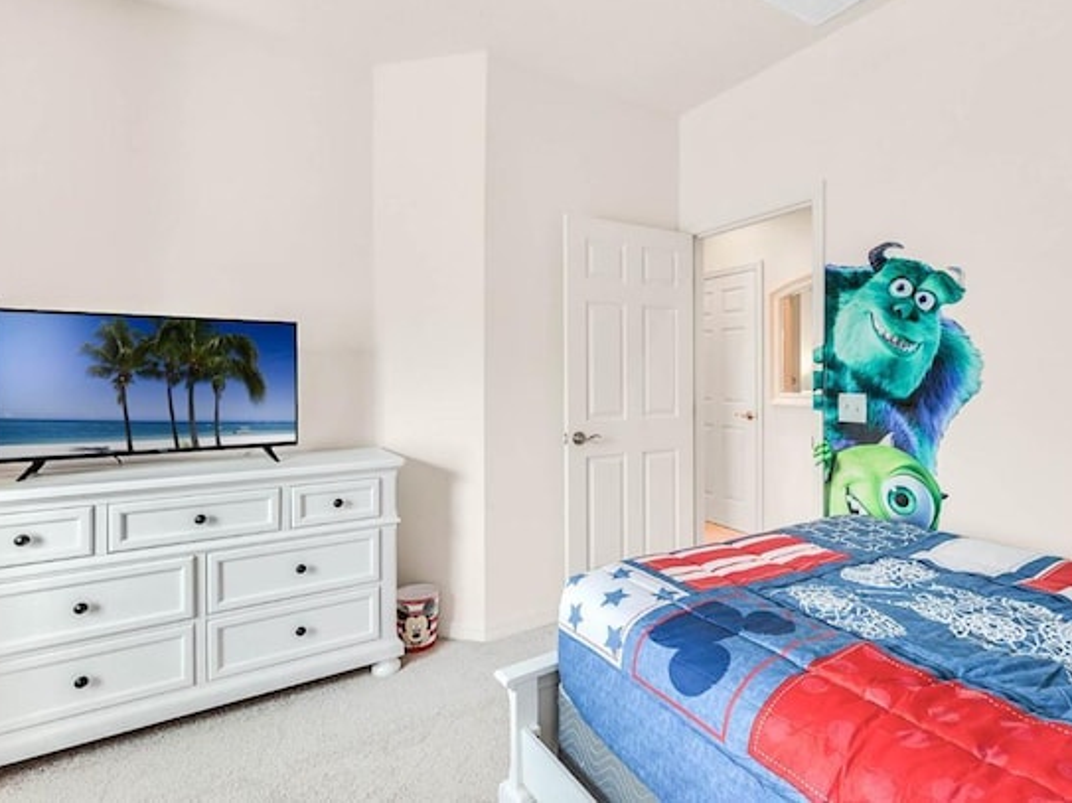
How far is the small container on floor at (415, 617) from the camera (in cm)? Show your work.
Edges: (418, 583), (418, 652)
Real span ≈ 30.6 cm
Span in pixels = 652 − 583 = 69 px
Focal length ≈ 590 px
Distance = focal length × real span ÷ span in pixels = 590 × 30.6 ÷ 69 = 261.7 cm
